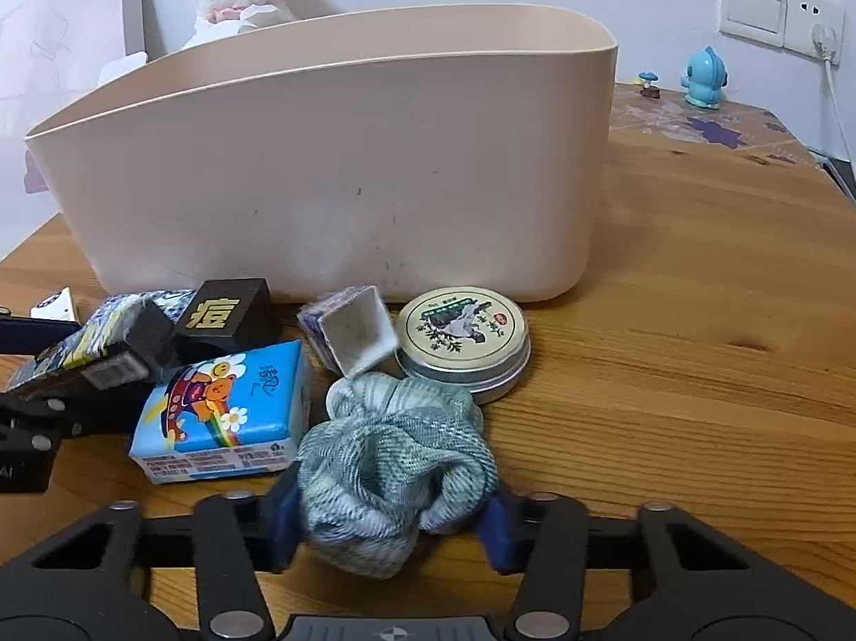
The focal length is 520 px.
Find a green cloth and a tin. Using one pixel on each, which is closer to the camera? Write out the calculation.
Green cloth: pixel (397, 470), depth ≈ 12.3 cm
Tin: pixel (462, 329), depth ≈ 20.4 cm
Comparison: 12.3 < 20.4
Closer: green cloth
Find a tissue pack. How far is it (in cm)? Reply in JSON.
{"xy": [224, 415], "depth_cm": 17.6}
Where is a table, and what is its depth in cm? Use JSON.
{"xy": [710, 354], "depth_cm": 20.1}
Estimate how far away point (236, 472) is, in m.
0.18
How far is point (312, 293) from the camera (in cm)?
24.1
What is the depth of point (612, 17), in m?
0.48
